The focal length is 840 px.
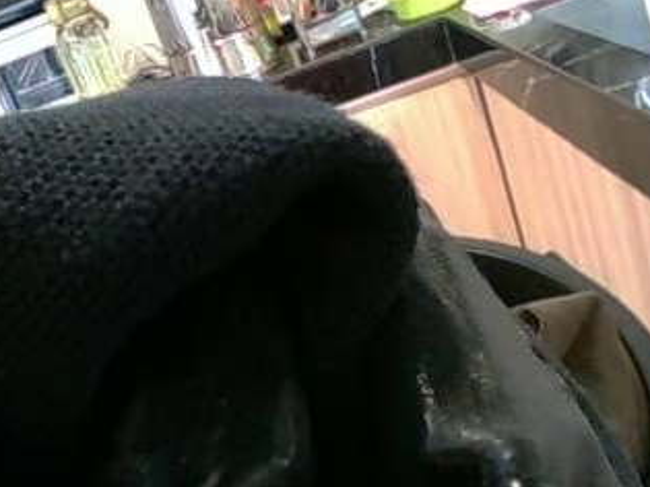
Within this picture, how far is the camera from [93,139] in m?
0.059

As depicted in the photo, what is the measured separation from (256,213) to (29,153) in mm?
17

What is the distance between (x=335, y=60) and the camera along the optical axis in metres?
1.385

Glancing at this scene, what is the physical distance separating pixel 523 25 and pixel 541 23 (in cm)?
3.6

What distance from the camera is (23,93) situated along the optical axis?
1.643m

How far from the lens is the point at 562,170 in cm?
107.5

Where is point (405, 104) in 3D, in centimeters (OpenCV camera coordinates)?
(12.7, -22.6, 136.1)

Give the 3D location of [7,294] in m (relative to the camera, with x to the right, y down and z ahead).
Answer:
(-0.022, 0.003, 0.055)

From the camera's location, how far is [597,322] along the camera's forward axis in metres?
0.337

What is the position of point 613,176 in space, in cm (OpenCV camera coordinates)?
(29.1, -7.0, 88.8)

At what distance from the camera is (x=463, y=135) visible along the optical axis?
1369 millimetres

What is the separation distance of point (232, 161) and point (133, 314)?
0.042 feet

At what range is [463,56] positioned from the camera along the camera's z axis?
132.3cm

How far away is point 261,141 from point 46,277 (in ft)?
0.058

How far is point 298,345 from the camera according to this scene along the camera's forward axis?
0.066 metres

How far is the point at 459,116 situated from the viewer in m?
1.358
